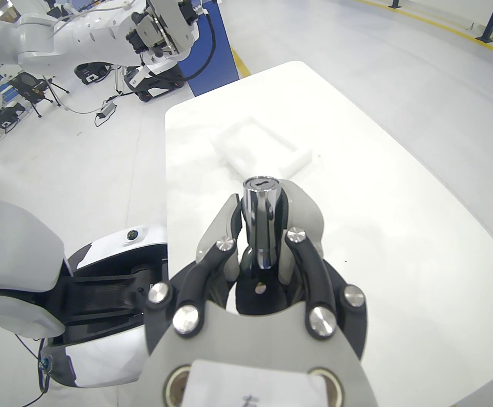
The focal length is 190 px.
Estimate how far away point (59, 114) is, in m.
2.797
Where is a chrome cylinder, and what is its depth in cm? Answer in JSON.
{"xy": [260, 191], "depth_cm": 10.5}
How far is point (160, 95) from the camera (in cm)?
228.6
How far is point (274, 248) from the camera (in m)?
0.110
